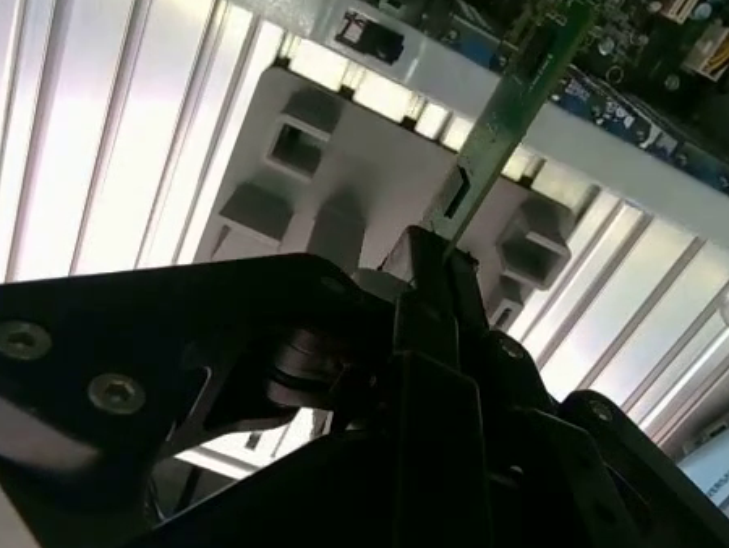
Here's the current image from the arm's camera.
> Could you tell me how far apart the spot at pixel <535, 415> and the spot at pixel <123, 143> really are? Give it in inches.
About 14.0in
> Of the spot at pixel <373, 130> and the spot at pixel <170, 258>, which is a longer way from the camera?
The spot at pixel <170, 258>
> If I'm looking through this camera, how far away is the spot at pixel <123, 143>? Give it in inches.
About 15.6in
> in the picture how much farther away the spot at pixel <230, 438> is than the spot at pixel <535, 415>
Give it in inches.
About 16.0in
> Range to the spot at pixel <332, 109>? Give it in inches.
About 14.6in
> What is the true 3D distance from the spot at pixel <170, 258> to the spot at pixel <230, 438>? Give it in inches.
About 6.3in
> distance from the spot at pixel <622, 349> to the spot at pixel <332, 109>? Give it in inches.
About 10.1in
